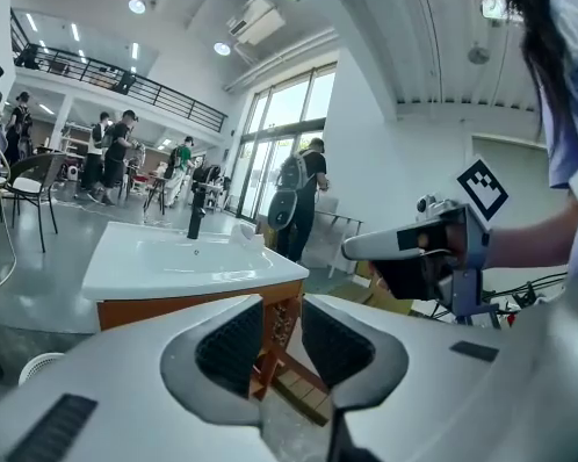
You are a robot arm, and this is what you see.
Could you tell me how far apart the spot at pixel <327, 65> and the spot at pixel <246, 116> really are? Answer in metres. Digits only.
2.99

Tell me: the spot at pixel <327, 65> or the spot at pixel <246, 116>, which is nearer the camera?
spot at pixel <327, 65>

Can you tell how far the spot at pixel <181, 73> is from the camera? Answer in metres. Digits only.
3.65

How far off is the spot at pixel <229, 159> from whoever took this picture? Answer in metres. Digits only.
5.05

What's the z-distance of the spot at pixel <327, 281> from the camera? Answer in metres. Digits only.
2.02

